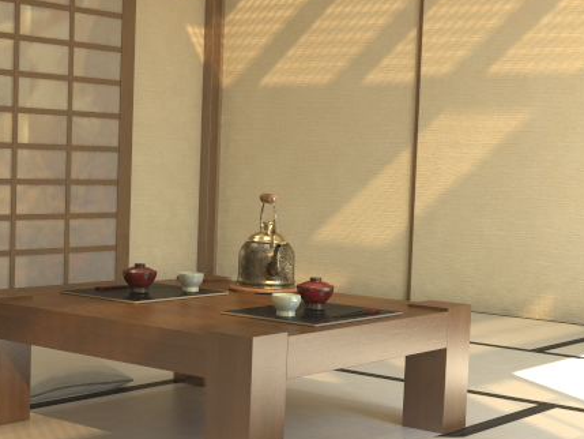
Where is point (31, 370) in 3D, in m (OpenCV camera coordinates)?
(-0.79, 0.46, 3.63)

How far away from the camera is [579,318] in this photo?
6002 mm

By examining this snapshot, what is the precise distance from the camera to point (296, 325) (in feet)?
9.66

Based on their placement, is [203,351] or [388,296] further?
[388,296]

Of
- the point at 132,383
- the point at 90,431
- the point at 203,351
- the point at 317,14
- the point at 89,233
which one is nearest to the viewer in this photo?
the point at 203,351

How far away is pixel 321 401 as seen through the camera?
3738mm

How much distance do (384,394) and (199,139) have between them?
3.66 metres

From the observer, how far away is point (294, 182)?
23.0ft

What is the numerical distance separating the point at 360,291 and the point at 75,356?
3.10 m

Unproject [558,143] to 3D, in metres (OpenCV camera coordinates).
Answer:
(1.30, -0.37, 6.05)

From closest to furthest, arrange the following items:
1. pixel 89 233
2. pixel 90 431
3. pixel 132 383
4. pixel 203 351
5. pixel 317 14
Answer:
pixel 203 351, pixel 90 431, pixel 132 383, pixel 89 233, pixel 317 14

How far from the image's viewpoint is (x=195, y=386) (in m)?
3.88

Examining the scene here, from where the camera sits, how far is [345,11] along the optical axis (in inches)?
268

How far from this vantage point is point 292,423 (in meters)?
3.40

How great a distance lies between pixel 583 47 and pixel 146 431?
11.7ft

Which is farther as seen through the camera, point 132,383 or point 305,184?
point 305,184

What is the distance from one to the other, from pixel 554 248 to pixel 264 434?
3641 mm

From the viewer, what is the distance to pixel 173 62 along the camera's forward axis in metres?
7.07

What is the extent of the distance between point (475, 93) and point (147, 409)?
3.35 m

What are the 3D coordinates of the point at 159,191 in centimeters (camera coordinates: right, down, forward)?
(-77, -16, 703)

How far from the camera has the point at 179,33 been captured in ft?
23.3

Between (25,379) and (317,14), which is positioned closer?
(25,379)

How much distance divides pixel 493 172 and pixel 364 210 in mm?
814
